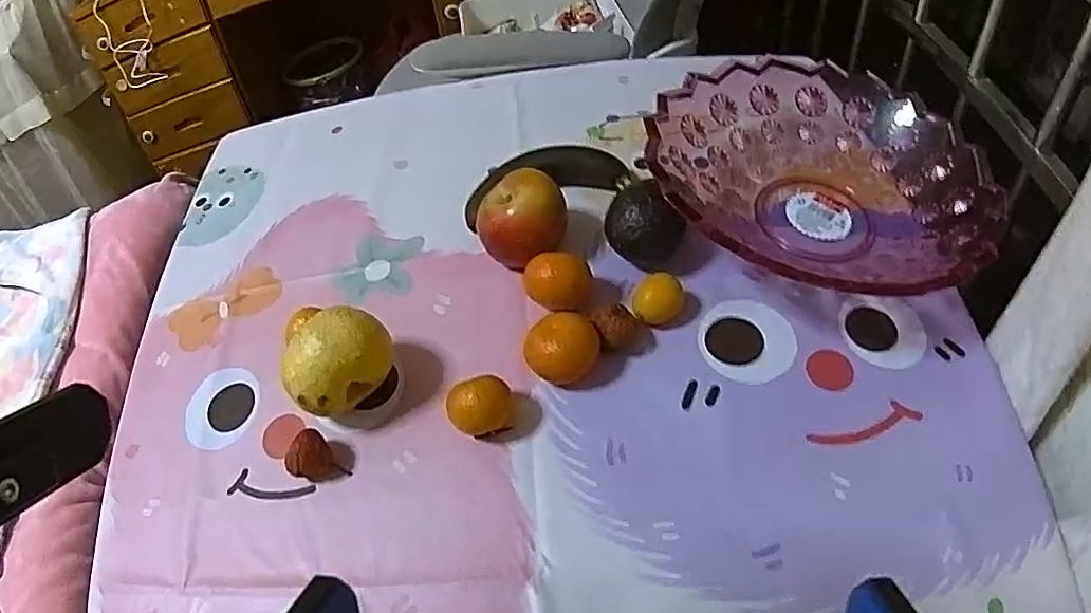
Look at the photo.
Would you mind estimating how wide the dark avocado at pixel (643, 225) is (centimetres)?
4.9 centimeters

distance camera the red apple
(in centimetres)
42.0 centimeters

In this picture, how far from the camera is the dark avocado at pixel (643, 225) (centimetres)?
41.7 centimeters

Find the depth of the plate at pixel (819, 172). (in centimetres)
50.0 centimeters

